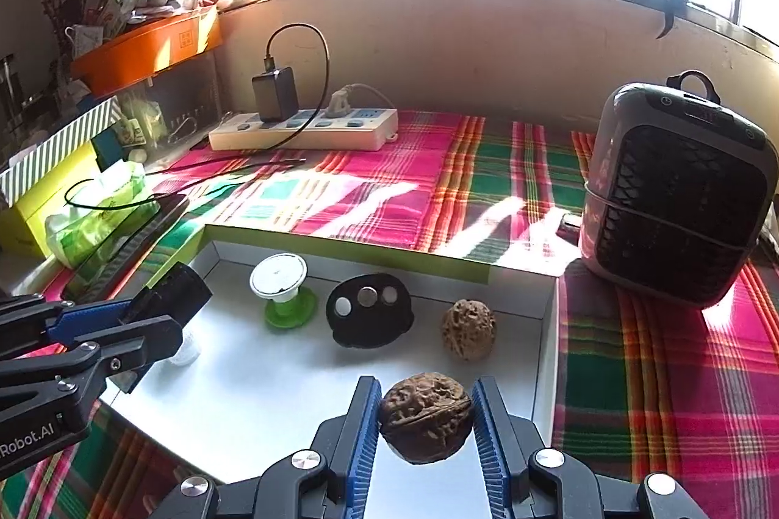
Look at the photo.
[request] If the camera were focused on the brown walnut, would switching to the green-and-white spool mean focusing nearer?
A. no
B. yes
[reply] A
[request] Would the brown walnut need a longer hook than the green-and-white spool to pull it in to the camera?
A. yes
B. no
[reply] B
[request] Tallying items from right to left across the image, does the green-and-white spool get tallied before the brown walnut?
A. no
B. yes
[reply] A
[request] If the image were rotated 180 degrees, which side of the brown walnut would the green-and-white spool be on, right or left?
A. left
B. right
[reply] B
